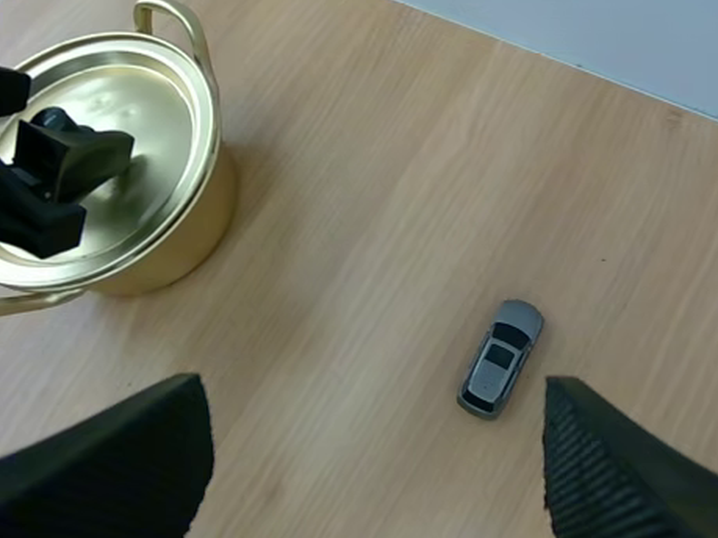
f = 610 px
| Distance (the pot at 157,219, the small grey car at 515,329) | 20.3 cm |
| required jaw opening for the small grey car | 2.5 cm |
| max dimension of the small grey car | 6.6 cm |
